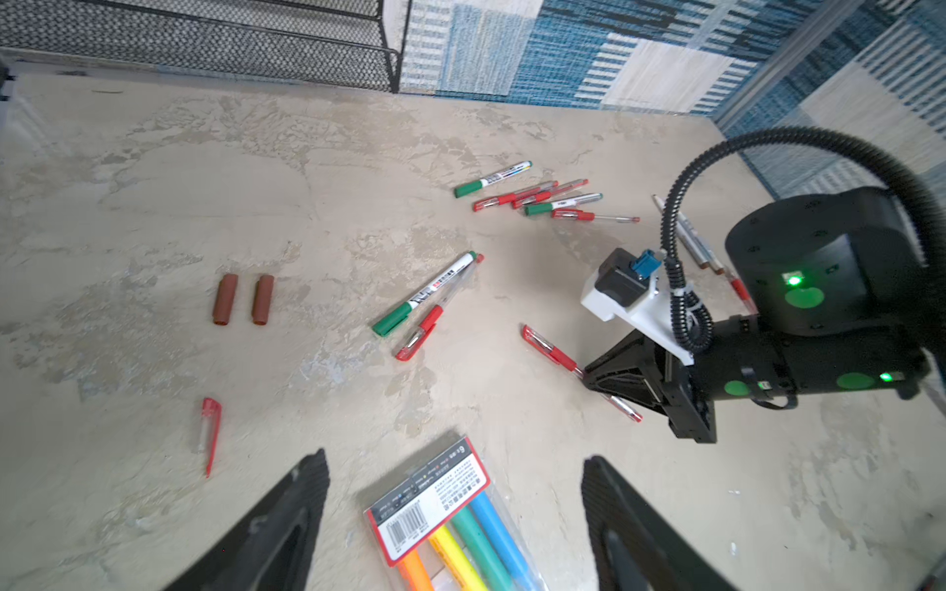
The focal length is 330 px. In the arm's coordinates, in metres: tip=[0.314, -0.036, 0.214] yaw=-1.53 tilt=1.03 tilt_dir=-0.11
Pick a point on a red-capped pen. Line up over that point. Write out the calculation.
Red-capped pen: at (550, 350)
Spot straight below the gripper: (389, 491)
Offset right in the picture ≈ 0.160 m
Offset up in the picture ≈ 0.121 m
Picture right, in the arm's axes = (cos(yaw), sin(yaw)) = (cos(-1.53), sin(-1.53)) = (0.041, -0.999)
Picture up, in the arm's axes = (-sin(yaw), cos(yaw)) = (0.999, 0.041)
Move = offset right · picture right + offset up · picture up = 0.160 · (0.041, -0.999) + 0.121 · (0.999, 0.041) = (0.127, -0.155) m
Target = tip + move = (0.314, -0.036) + (0.127, -0.155) = (0.441, -0.191) m
Distance to move = √(0.127² + (-0.155)²) = 0.200 m
Lined up already (within 0.02 m)? 0.200 ≥ 0.02, so no
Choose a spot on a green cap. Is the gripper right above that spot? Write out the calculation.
Green cap: at (393, 319)
Spot straight below the gripper: (389, 491)
Offset right in the picture ≈ -0.008 m
Offset up in the picture ≈ 0.132 m
Picture right, in the arm's axes = (cos(yaw), sin(yaw)) = (cos(-1.53), sin(-1.53)) = (0.041, -0.999)
Picture up, in the arm's axes = (-sin(yaw), cos(yaw)) = (0.999, 0.041)
Move = offset right · picture right + offset up · picture up = -0.008 · (0.041, -0.999) + 0.132 · (0.999, 0.041) = (0.132, 0.013) m
Target = tip + move = (0.314, -0.036) + (0.132, 0.013) = (0.446, -0.023) m
Distance to move = √(0.132² + 0.013²) = 0.133 m
Lined up (within 0.02 m)? 0.133 ≥ 0.02, so no
